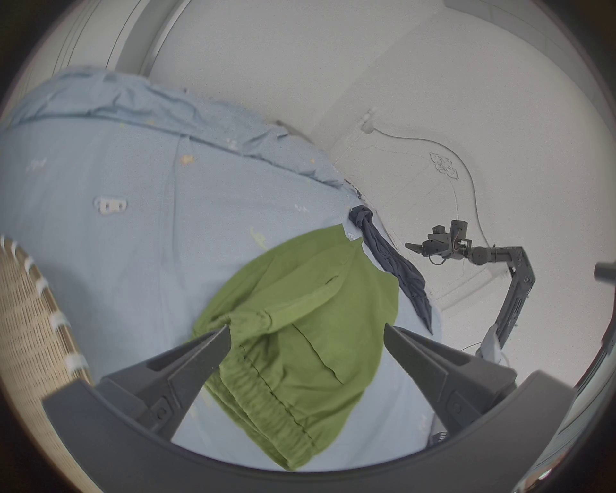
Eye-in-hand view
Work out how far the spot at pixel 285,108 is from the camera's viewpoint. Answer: 47.9 in
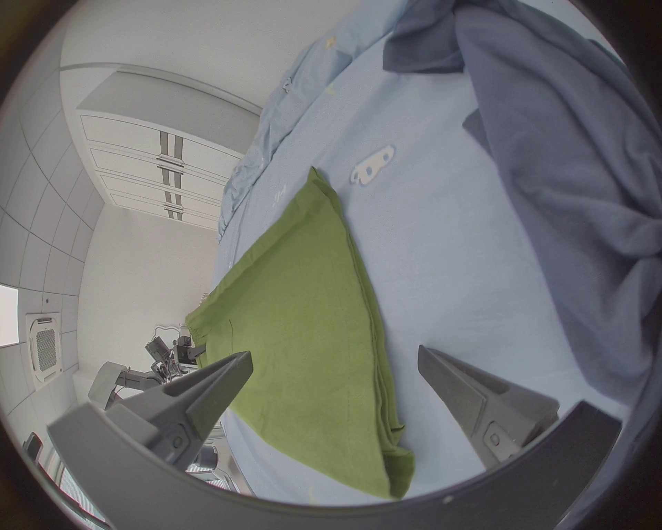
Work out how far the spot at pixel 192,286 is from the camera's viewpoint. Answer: 108.7 in
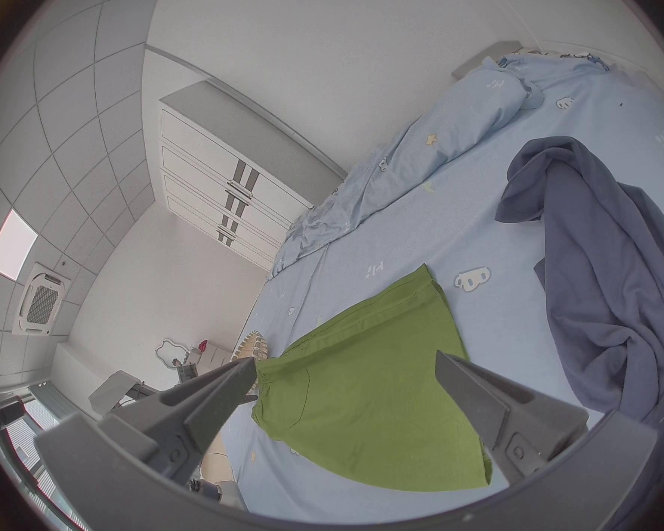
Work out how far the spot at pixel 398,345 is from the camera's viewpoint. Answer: 9.9 in
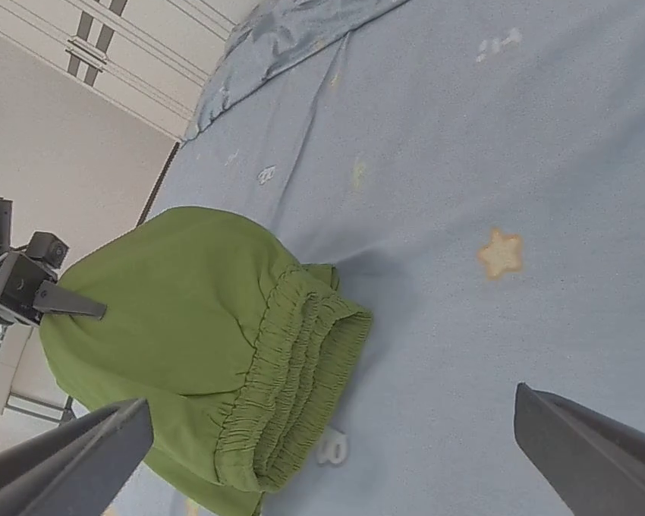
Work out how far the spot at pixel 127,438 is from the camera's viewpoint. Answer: 3.2 in
